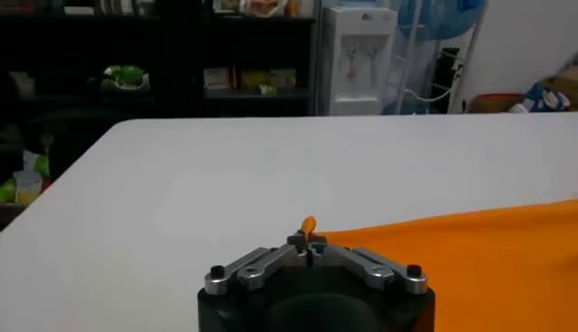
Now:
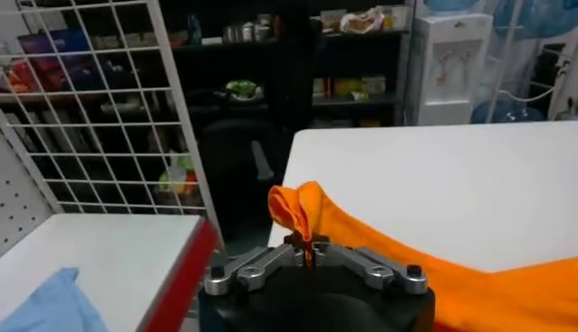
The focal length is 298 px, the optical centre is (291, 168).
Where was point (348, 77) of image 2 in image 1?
[256, 68]
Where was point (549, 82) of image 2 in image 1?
[447, 85]
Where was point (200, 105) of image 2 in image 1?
[66, 92]
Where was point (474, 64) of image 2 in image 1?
[381, 61]
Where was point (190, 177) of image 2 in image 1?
[49, 184]
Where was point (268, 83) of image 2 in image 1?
[153, 68]
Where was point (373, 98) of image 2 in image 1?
[282, 93]
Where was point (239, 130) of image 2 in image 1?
[88, 123]
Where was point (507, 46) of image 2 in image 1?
[410, 45]
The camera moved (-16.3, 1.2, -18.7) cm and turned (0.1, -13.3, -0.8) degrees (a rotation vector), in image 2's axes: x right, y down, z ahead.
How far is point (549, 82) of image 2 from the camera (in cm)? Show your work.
Same point in image 1: (447, 85)
Lens distortion: small
Without the rotation = (447, 85) rotated by (-0.1, 13.3, 0.8) degrees = (551, 74)
Shift in y = 74 − 82 = -8 px, too small to triangulate
Depth ≈ 166.0 cm
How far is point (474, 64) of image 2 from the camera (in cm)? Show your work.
Same point in image 1: (381, 61)
Lens distortion: small
Without the rotation = (381, 61) rotated by (-0.1, 13.3, 0.8) degrees = (465, 52)
Shift in y = 52 − 64 = -12 px
Pixels from centre = 52 − 168 = -116 px
Depth = (focal length × move down − pixels from centre × move ahead) ÷ shift = (298 × 1.2 − (-116) × (-18.7)) ÷ (-12) = (357.6 − 2169.2) ÷ (-12) = -1811.6 ÷ (-12) = 151.0 cm
